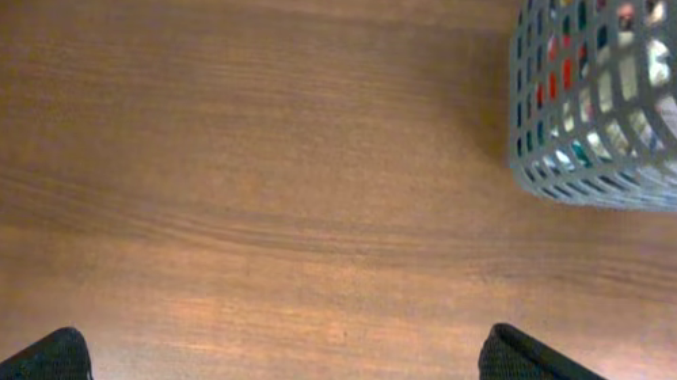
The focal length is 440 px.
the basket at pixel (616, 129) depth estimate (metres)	0.27
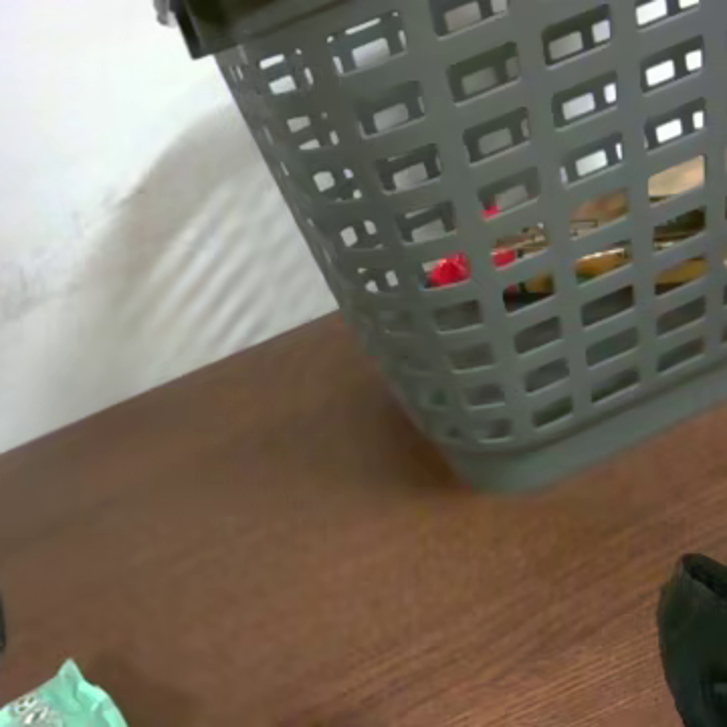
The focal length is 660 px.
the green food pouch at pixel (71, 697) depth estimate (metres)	0.31
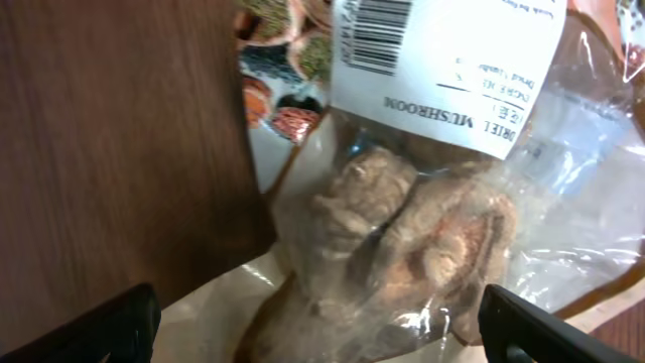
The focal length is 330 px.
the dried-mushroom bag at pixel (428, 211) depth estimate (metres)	0.08
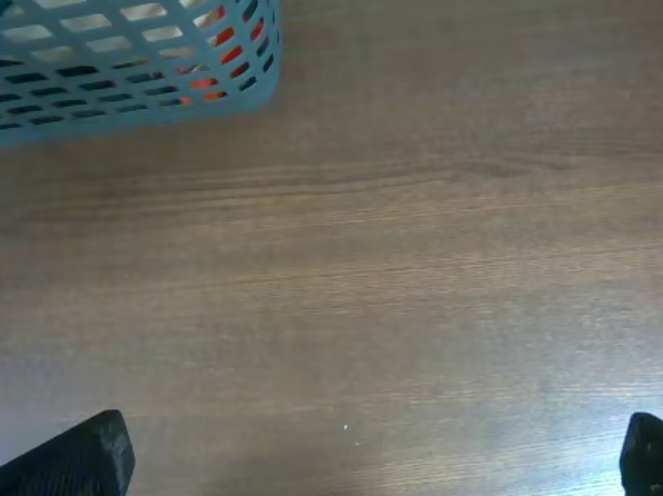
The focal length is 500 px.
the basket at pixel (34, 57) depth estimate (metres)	0.32
